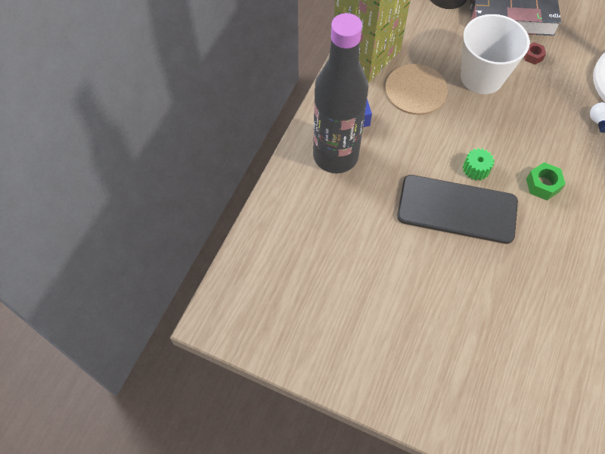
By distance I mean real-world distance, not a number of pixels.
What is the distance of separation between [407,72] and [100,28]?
0.459 meters

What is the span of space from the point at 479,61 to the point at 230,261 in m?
0.405

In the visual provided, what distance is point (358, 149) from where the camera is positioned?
80.5cm

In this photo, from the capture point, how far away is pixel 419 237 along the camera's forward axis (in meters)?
0.787

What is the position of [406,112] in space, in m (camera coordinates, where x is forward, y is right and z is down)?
(0.871, 0.141, -0.155)

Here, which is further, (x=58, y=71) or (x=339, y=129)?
(x=58, y=71)

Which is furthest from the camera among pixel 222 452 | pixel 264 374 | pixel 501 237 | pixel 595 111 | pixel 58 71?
pixel 222 452

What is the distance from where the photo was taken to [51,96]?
0.914 m

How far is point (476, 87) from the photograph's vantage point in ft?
2.868

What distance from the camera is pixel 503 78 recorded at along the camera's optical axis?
2.795 ft

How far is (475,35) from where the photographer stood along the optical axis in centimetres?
86.9

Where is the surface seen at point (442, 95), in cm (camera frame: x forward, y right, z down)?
(88.0, 19.1, -17.9)

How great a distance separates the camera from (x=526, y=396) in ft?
2.299

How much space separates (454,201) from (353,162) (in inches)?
5.32

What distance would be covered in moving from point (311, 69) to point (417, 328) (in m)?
1.465

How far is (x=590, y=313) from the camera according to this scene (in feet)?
2.438

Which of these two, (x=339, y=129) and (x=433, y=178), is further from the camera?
(x=433, y=178)
